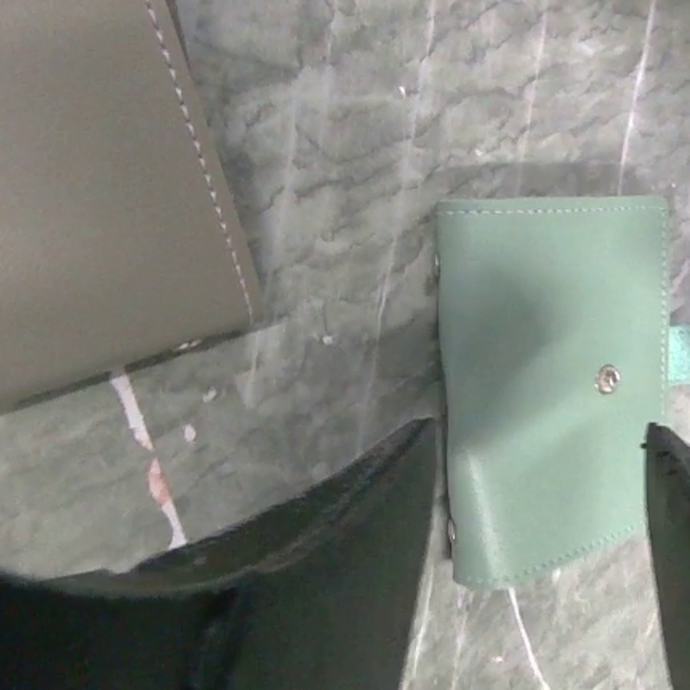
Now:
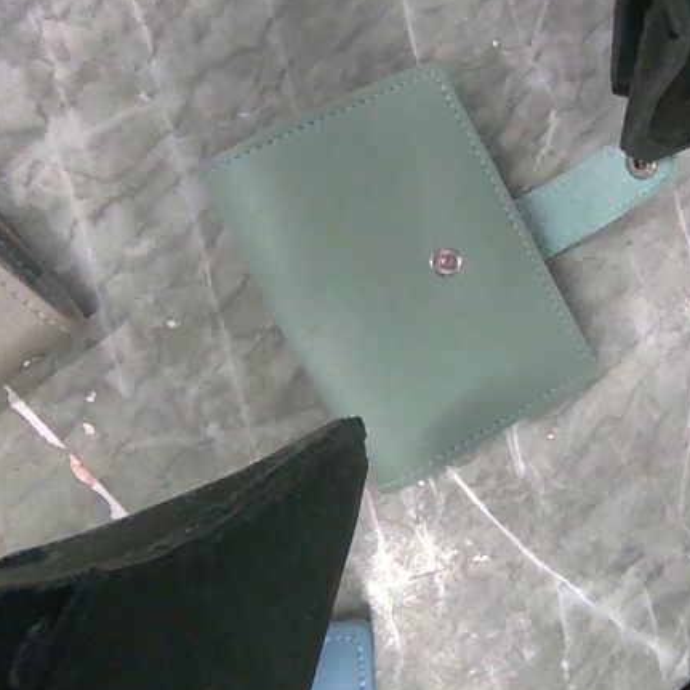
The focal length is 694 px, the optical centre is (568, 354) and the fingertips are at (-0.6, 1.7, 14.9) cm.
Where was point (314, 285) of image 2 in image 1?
[505, 364]
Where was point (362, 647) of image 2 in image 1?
out of view
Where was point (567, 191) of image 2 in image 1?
out of view
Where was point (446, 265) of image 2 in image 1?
[605, 382]
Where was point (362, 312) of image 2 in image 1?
[534, 404]
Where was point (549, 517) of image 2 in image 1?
[560, 627]
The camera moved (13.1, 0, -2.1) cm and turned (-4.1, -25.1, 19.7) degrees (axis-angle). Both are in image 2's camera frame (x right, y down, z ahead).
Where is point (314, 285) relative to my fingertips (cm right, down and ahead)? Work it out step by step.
In image 1: (505, 364)
Lens distortion: small
With the camera's turn undone = (505, 364) rotated by (4.1, 25.1, -19.7) degrees = (812, 281)
Parallax in x = 812 - 314 = 498 px
Pixels from centre = 812 - 568 = 244 px
Depth = (focal length * move right - pixels from centre * move ahead) / parallax = (694 * 13.1 - 244 * (-2.1)) / 498 = (9091.4 - (-512.4)) / 498 = 9603.8 / 498 = 19.3 cm
Right of the camera = (x - centre x) * depth / focal length = (314 - 568) * 19.3 / 694 = -7.1 cm
Down from the camera = (y - centre y) * depth / focal length = (285 - 354) * 19.3 / 694 = -1.9 cm
From the fingertips = (right, down, depth) - fingertips = (-7.1, -1.9, 19.3) - (-0.6, 1.7, 14.9) = (-6.5, -3.6, 4.4) cm
Between the fingers? no
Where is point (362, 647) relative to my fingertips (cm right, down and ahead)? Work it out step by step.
In image 1: out of view, so can't triangulate
Depth: about 19.5 cm
Right of the camera = (x - centre x) * depth / focal length = (362 - 568) * 19.5 / 694 = -5.8 cm
Down from the camera = (y - centre y) * depth / focal length = (647 - 354) * 19.5 / 694 = 8.2 cm
From the fingertips = (right, down, depth) - fingertips = (-5.8, 8.2, 19.5) - (-0.6, 1.7, 14.9) = (-5.2, 6.5, 4.6) cm
Between the fingers? no
